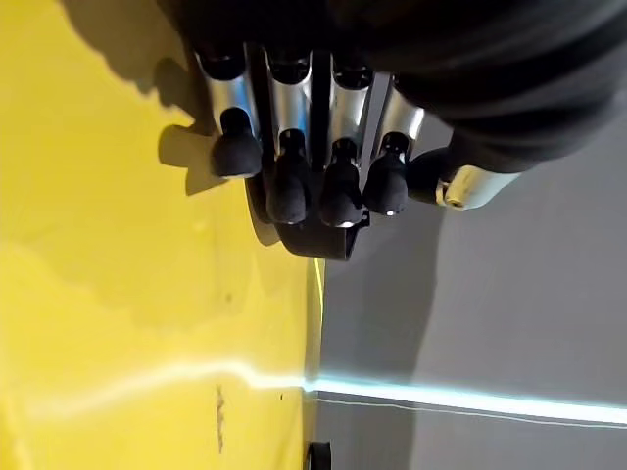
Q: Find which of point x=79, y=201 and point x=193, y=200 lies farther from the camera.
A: point x=193, y=200
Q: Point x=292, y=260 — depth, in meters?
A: 0.258 m
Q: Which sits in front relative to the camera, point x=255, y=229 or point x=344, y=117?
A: point x=344, y=117
